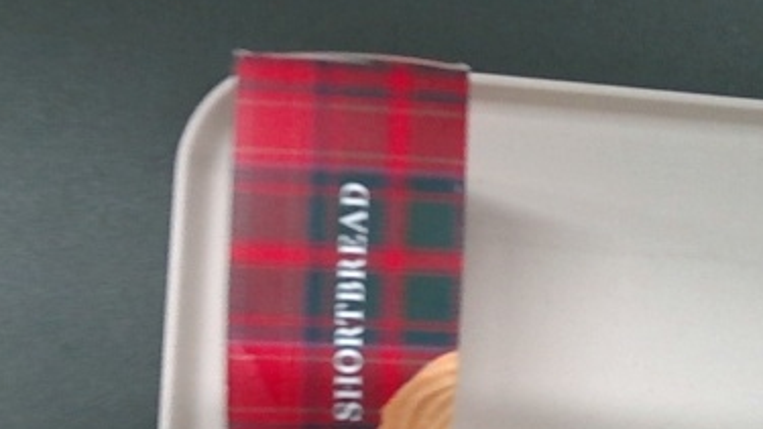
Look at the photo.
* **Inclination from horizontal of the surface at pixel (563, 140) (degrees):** 1
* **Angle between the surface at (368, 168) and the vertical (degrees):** 90
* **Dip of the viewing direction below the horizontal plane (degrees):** 79
